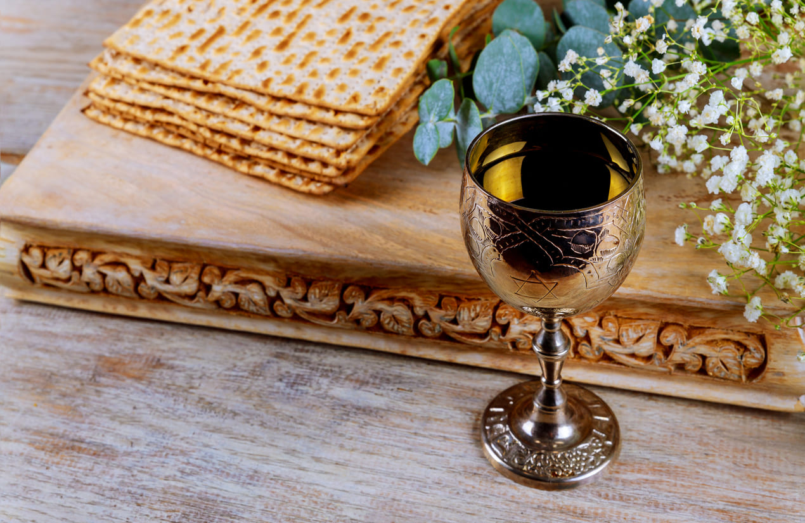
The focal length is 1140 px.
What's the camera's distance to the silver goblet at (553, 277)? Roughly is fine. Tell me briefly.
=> The silver goblet at (553, 277) sits about 44 cm away.
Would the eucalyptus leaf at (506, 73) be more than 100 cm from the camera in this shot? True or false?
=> false
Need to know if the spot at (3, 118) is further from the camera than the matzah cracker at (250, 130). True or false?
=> true
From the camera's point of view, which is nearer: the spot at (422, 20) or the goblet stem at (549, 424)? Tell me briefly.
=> Closer: the goblet stem at (549, 424)
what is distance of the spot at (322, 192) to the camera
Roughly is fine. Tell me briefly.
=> Approximately 56 cm.
